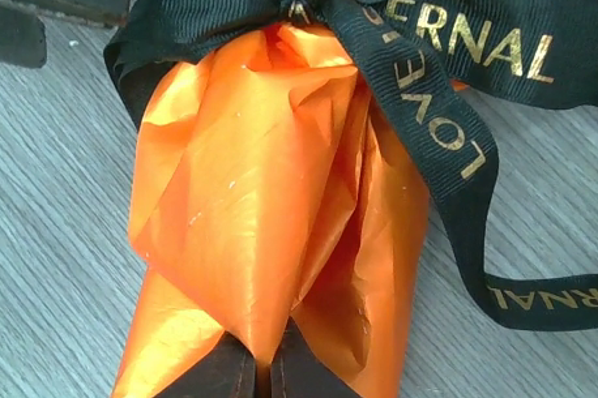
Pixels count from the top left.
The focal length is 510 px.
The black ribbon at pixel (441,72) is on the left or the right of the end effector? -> Easy: right.
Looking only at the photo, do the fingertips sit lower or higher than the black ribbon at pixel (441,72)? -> The fingertips are lower in the photo.
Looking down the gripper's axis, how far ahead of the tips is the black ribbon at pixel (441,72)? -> Approx. 3.6 centimeters.
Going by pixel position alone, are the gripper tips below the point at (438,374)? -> No.
